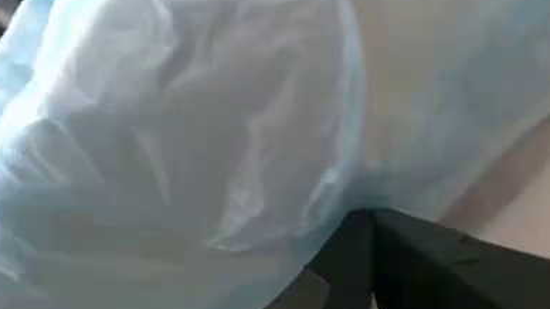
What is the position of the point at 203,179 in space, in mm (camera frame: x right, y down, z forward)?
(-16, 6, 106)

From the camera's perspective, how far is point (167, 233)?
0.361 feet

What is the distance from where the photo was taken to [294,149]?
0.337 ft

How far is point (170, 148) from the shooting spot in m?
0.102

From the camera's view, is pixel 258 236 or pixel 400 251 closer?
pixel 400 251

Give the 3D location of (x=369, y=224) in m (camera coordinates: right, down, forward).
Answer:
(0.019, 0.014, 0.093)

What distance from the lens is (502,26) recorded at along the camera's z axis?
3.99 inches

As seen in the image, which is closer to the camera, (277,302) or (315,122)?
(277,302)

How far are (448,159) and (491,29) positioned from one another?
32 millimetres

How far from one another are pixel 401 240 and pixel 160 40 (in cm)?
6.3

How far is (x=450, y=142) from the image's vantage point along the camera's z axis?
0.108 meters

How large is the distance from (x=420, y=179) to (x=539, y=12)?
0.158ft

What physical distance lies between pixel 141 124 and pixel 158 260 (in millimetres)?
35

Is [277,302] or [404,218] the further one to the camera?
[404,218]

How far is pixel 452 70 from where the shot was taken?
0.104m

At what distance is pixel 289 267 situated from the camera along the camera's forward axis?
0.372 ft

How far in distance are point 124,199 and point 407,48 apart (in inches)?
2.82

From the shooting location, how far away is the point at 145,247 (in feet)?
0.367

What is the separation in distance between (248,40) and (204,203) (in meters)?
0.038

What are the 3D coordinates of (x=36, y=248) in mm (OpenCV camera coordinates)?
(-54, 21, 111)

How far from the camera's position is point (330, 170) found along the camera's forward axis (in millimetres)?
103
